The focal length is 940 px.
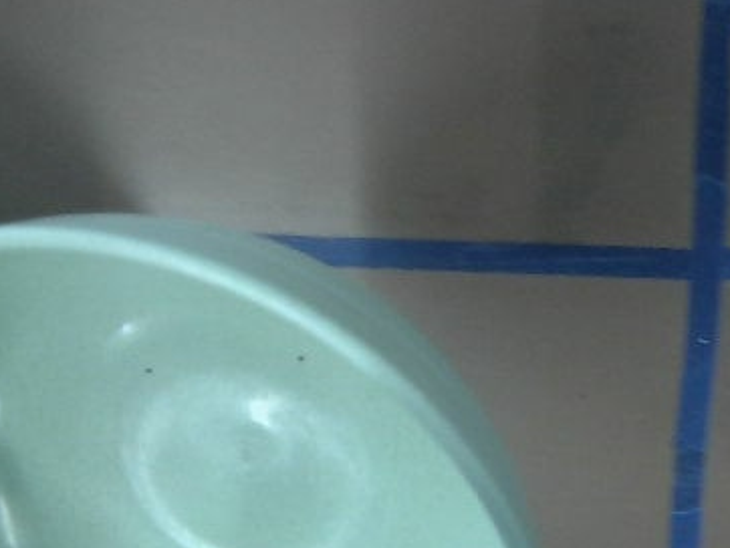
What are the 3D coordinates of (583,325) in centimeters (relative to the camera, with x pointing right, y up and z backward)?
(6.9, -1.6, -28.9)

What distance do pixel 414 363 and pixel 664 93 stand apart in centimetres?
16.2

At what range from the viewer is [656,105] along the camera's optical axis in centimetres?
26.9

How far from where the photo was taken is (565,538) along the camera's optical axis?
308 mm

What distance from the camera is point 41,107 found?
0.304 meters

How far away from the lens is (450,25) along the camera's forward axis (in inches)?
10.81

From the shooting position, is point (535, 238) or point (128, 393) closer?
point (128, 393)

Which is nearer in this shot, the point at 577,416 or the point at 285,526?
the point at 285,526

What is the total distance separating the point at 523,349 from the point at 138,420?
5.38 inches

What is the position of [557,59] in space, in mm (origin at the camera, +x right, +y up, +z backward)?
(56, 63, -271)

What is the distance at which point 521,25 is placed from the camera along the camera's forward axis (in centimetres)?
27.1

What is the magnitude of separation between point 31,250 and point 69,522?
0.074 m

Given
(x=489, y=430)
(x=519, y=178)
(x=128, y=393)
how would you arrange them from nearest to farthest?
(x=489, y=430)
(x=128, y=393)
(x=519, y=178)

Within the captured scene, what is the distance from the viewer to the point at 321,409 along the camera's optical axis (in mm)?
185

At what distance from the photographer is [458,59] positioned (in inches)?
10.89

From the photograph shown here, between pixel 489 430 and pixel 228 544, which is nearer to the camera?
pixel 489 430

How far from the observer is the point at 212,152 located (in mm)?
297

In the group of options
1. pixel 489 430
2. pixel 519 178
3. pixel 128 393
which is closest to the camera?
pixel 489 430

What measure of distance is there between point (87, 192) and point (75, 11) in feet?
0.181

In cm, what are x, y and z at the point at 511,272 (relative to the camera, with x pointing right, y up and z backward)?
(4.6, 0.0, -29.0)

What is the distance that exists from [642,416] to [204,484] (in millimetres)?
152

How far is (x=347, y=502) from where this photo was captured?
0.193 m

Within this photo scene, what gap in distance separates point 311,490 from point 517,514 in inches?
2.88
